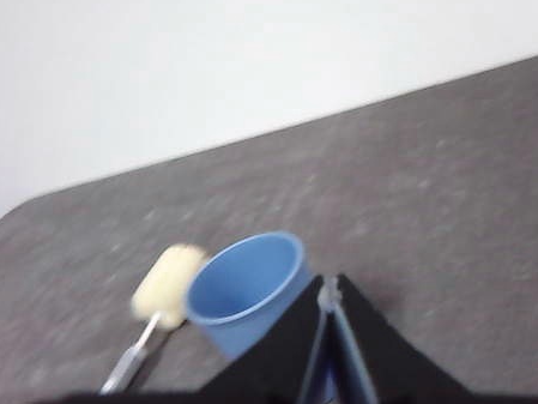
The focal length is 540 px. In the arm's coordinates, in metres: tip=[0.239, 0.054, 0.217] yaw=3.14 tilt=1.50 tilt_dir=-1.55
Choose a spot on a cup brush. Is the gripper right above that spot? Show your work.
Cup brush: at (159, 307)
Spot straight below the gripper: below the image
Error right in the image ≈ -0.224 m
Error up in the image ≈ 0.295 m
Image right, in the arm's axes = (cos(yaw), sin(yaw)) = (cos(3.14), sin(3.14)) = (-1.000, 0.002)
Image up, in the arm's axes = (-sin(yaw), cos(yaw)) = (-0.002, -1.000)
Move = error right × image right + error up × image up = -0.224 × (-1.000, 0.002) + 0.295 × (-0.002, -1.000) = (0.223, -0.295) m
Goal = tip + move = (0.239, 0.054) + (0.223, -0.295) = (0.462, -0.241) m
Distance to move = √(0.223² + (-0.295)²) = 0.370 m
Lined up (within 0.02 m)? 0.370 ≥ 0.02, so no
